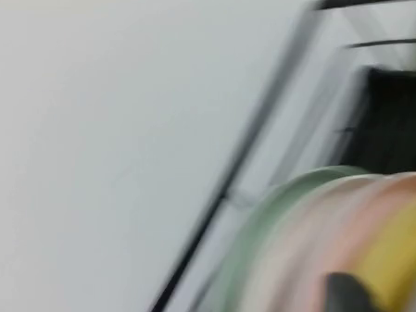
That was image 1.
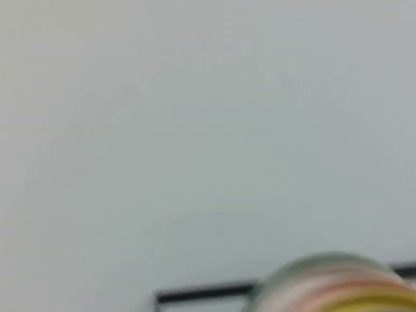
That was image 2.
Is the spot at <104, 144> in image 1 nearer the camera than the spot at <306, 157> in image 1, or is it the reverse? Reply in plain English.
Of the spot at <104, 144> in image 1 and the spot at <306, 157> in image 1, the lower depth value goes to the spot at <104, 144> in image 1.

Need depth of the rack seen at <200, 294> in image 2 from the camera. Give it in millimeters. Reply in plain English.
The distance between the lens and the rack seen at <200, 294> in image 2 is 599 mm.

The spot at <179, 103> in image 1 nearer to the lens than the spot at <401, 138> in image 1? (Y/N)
Y.

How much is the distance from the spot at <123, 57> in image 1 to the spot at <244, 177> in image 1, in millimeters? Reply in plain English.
Measured in 3D, the distance from the spot at <123, 57> in image 1 to the spot at <244, 177> in image 1 is 155 mm.

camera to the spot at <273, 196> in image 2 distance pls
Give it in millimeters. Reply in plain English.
The spot at <273, 196> in image 2 is at a depth of 581 mm.

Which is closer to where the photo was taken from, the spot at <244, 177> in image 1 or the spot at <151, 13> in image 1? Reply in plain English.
In the comparison between the spot at <244, 177> in image 1 and the spot at <151, 13> in image 1, the closer to the camera is the spot at <151, 13> in image 1.

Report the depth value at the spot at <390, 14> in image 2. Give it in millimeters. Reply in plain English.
Relative to the camera, the spot at <390, 14> in image 2 sits at a depth of 546 mm.

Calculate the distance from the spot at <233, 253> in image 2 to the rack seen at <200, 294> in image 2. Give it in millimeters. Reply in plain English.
Going straight from the spot at <233, 253> in image 2 to the rack seen at <200, 294> in image 2 covers 49 mm.

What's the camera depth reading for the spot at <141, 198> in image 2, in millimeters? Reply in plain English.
The range from the camera to the spot at <141, 198> in image 2 is 556 mm.

